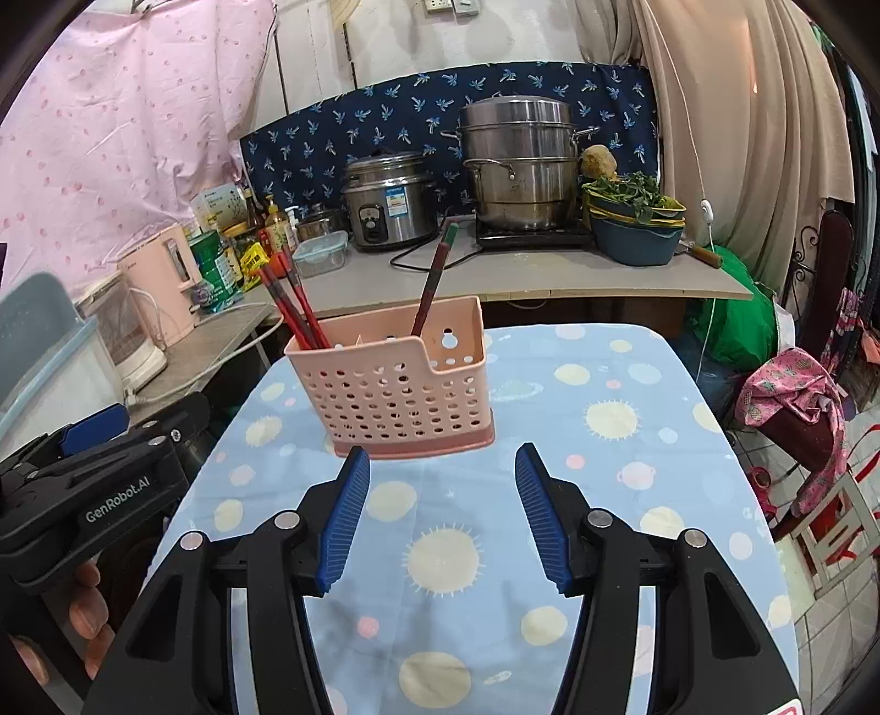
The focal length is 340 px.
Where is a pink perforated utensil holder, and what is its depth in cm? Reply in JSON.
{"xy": [392, 393], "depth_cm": 31.5}
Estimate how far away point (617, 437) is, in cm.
33.1
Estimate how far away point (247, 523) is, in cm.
30.9
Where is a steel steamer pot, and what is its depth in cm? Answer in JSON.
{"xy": [517, 142], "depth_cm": 59.4}
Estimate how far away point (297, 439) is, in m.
0.412
